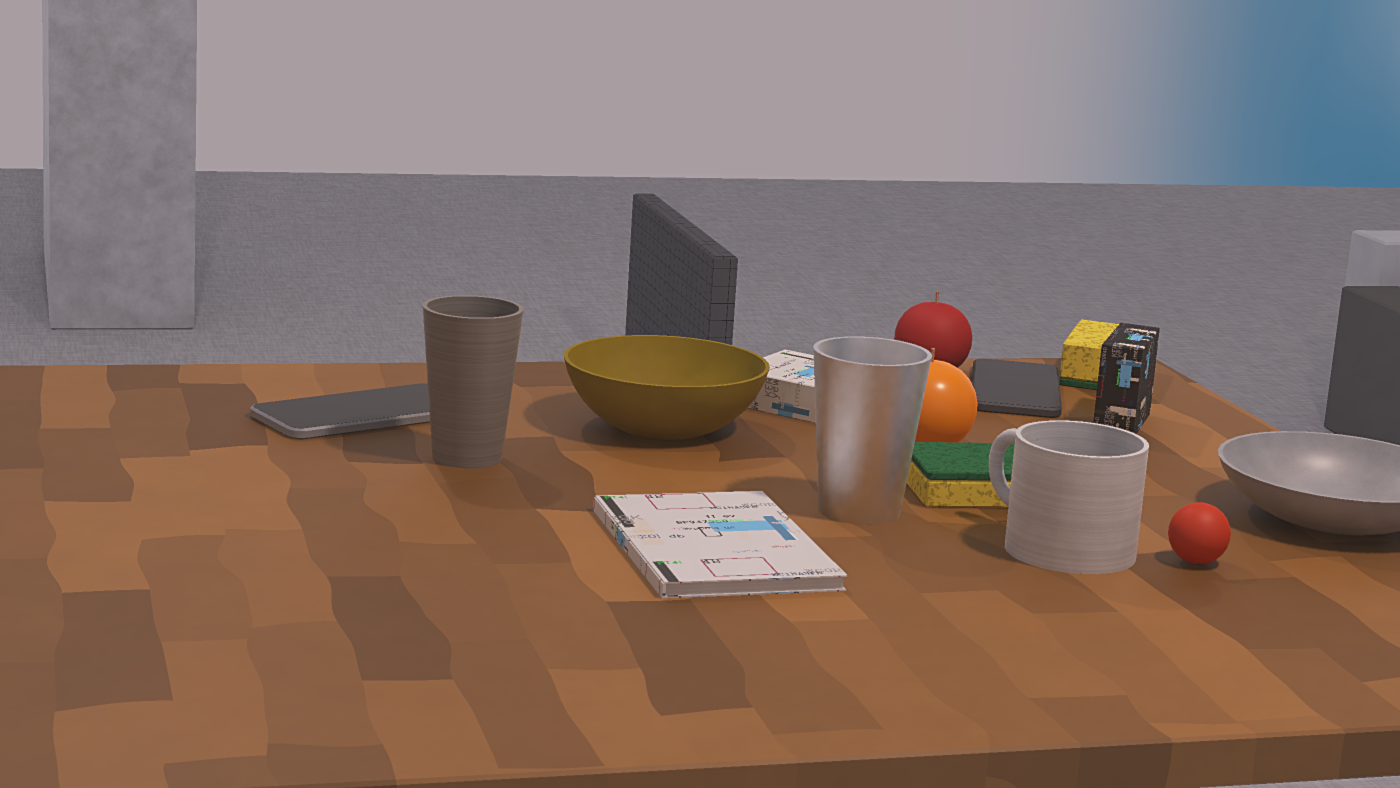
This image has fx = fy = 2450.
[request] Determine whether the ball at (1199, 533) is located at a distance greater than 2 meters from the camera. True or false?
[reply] false
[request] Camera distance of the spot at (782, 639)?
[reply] It's roughly 1.41 meters from the lens.
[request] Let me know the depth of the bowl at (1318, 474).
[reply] The depth is 1.76 meters.
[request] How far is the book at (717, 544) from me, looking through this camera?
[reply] 1.53 meters, roughly.
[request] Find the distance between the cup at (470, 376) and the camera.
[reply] Maybe 1.67 meters.
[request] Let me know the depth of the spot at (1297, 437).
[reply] Approximately 1.77 meters.
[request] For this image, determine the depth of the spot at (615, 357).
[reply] Somewhere near 1.87 meters.
